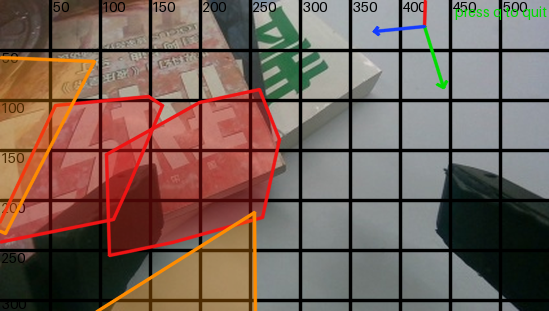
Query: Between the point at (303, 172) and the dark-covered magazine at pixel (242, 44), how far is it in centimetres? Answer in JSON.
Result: {"answer_cm": 6.8}
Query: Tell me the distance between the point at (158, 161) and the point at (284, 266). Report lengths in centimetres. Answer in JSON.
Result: {"answer_cm": 6.4}
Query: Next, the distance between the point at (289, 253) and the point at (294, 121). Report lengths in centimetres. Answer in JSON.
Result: {"answer_cm": 5.6}
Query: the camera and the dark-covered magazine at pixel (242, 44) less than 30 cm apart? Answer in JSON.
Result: {"answer": true}
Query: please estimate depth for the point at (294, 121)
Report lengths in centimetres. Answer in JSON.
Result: {"answer_cm": 12.5}
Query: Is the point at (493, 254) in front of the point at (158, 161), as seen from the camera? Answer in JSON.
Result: {"answer": true}
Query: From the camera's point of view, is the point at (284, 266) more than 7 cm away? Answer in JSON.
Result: {"answer": true}
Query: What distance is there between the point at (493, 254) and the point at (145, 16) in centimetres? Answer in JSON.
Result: {"answer_cm": 15.8}
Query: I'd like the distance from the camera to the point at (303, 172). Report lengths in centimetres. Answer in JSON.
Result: {"answer_cm": 13.4}
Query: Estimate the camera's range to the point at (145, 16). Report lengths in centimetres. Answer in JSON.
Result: {"answer_cm": 13.1}
